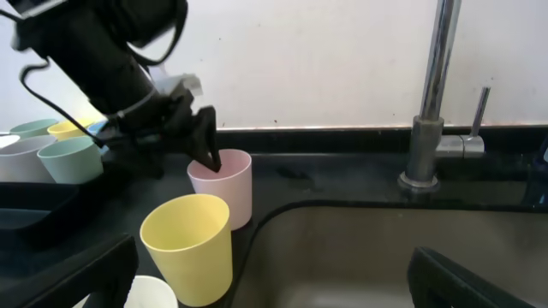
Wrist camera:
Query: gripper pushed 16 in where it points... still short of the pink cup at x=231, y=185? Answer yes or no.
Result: no
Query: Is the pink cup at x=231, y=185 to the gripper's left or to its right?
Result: My answer: left.
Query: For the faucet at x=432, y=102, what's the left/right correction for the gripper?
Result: 0.190 m to the right, more or less.
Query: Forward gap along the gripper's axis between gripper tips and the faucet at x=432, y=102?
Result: Estimated 0.266 m.
